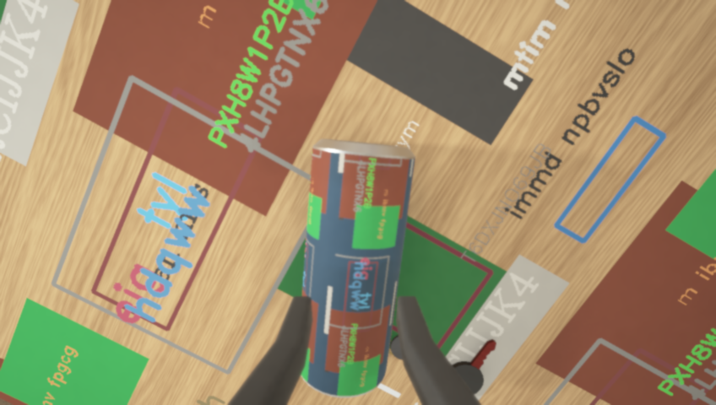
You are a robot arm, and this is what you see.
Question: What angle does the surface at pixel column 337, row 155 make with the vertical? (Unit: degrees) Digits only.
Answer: 65

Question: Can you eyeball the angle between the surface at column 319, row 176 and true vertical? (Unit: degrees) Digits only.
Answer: 42

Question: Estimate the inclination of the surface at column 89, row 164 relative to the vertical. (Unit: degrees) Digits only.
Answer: 90

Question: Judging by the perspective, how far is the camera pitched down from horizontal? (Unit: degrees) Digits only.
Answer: 78

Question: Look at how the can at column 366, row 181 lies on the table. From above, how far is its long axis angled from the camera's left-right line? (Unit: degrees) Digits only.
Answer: 84

